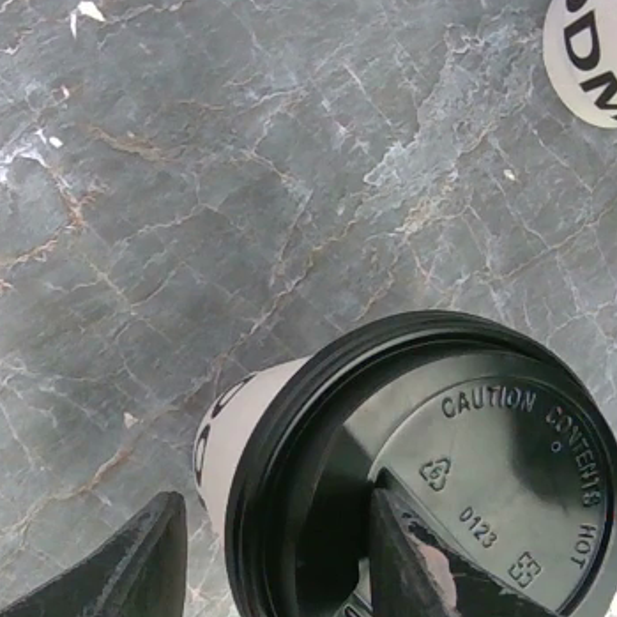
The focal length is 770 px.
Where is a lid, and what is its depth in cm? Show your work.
Position in the image: (478, 465)
Edge pixels: (230, 587), (603, 421)
Apparent size = sqrt((603 - 230)**2 + (587 - 421)**2) = 408 px
Actual size ~ 8.5 cm
Depth = focal length * actual size / apparent size = 770 * 8.5 / 408 = 16.0 cm
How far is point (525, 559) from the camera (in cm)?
15.9
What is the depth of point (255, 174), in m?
0.26
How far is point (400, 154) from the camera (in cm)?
27.4
